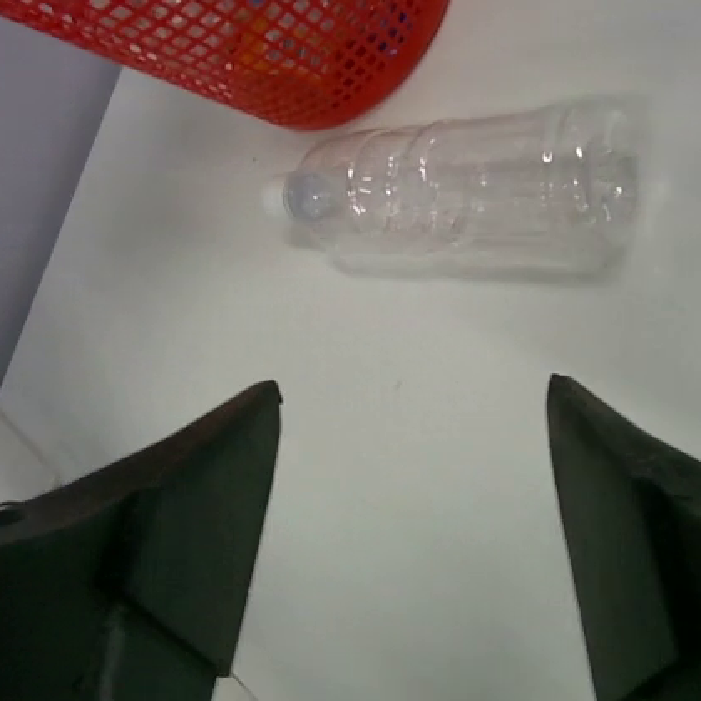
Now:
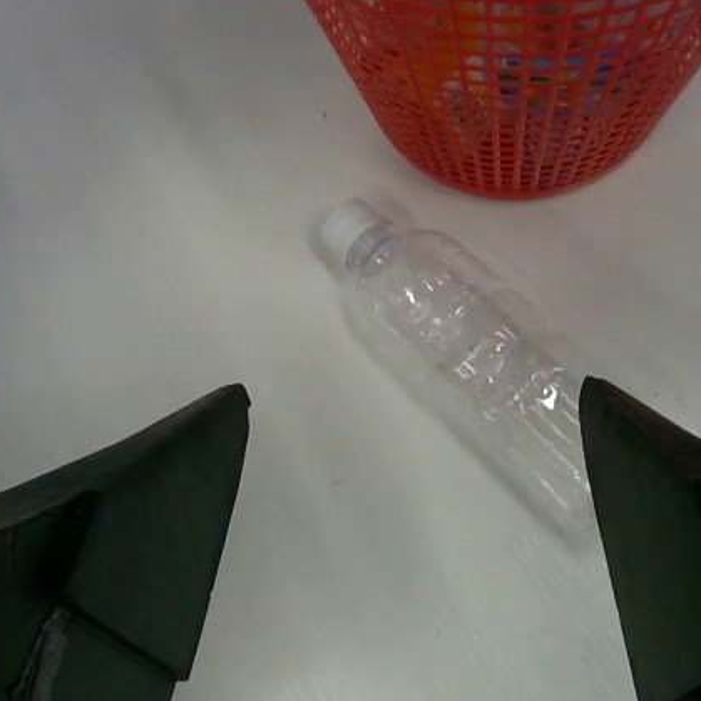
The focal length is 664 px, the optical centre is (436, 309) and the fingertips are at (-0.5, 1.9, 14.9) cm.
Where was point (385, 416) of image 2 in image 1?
[407, 308]
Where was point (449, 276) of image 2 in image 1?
[370, 170]
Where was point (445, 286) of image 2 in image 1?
[375, 179]
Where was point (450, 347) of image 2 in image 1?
[416, 218]
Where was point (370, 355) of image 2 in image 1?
[372, 276]
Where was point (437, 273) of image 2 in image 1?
[359, 172]
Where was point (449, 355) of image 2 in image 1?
[419, 225]
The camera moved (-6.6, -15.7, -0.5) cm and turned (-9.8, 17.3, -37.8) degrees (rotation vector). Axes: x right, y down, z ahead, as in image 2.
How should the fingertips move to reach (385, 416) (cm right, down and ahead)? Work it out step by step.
Same point in image 1: (407, 308)
Lens distortion: small
Without the rotation = (407, 308) rotated by (9.8, -17.3, 37.8) degrees = (255, 111)
Shift in y = 111 − 416 = -305 px
Pixels from centre = 111 − 309 = -198 px
Depth = (focal length × move down − pixels from centre × move ahead) / shift = (664 × (-15.7) − (-198) × (-0.5)) / (-305) = (-10424.8 − 99) / (-305) = -10523.8 / (-305) = 34.5 cm
Right of the camera = (x − centre x) × depth / focal length = (385 − 436) × 34.5 / 664 = -2.6 cm
Down from the camera = (y − centre y) × depth / focal length = (416 − 309) × 34.5 / 664 = 5.6 cm
From the fingertips = (right, down, depth) − fingertips = (-2.6, 5.6, 34.5) − (-0.5, 1.9, 14.9) = (-2.1, 3.7, 19.6) cm
Is that point where the fingertips would close? no
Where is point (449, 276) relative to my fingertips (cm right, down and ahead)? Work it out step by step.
Same point in image 1: (370, 170)
Lens distortion: small
Without the rotation = (370, 170) rotated by (9.8, -17.3, 37.8) degrees = (314, -39)
Shift in y = -39 − 276 = -315 px
Pixels from centre = -39 − 309 = -348 px
Depth = (focal length × move down − pixels from centre × move ahead) / shift = (664 × (-15.7) − (-348) × (-0.5)) / (-315) = (-10424.8 − 174) / (-315) = -10598.8 / (-315) = 33.6 cm
Right of the camera = (x − centre x) × depth / focal length = (449 − 436) × 33.6 / 664 = 0.7 cm
Down from the camera = (y − centre y) × depth / focal length = (276 − 309) × 33.6 / 664 = -1.7 cm
From the fingertips = (right, down, depth) − fingertips = (0.7, -1.7, 33.6) − (-0.5, 1.9, 14.9) = (1.2, -3.6, 18.7) cm
Is that point where the fingertips would close? no
